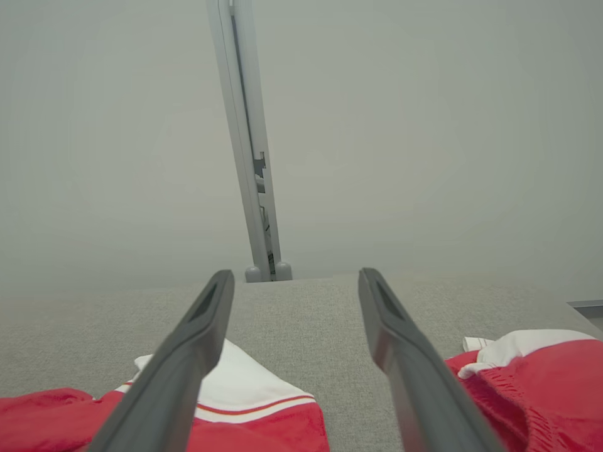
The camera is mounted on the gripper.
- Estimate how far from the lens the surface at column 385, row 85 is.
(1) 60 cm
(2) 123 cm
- 1
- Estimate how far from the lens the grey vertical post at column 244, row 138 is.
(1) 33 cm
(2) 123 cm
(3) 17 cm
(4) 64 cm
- 4
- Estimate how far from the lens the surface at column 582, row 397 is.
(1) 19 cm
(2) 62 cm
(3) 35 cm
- 1
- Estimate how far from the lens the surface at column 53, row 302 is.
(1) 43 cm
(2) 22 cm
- 1
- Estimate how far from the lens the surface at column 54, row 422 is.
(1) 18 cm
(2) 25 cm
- 1
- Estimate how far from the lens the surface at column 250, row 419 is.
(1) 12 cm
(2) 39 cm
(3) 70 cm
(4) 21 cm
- 4
